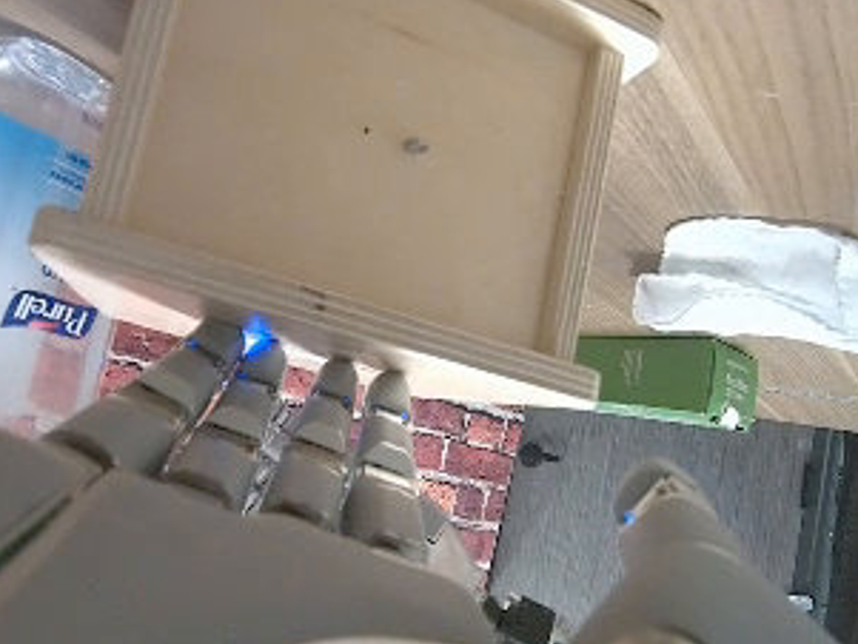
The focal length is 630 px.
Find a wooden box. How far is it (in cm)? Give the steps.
Position in the image: (346, 180)
Opposite edges: (122, 52), (603, 175)
Apparent size = √((603 − 122)² + (175 − 52)²) = 496 px
True size ≈ 12.2 cm
Depth = focal length × true size / apparent size = 630 × 12.2 / 496 = 15.5 cm
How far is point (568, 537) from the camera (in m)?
2.311
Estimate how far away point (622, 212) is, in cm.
32.5
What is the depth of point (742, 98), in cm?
21.2
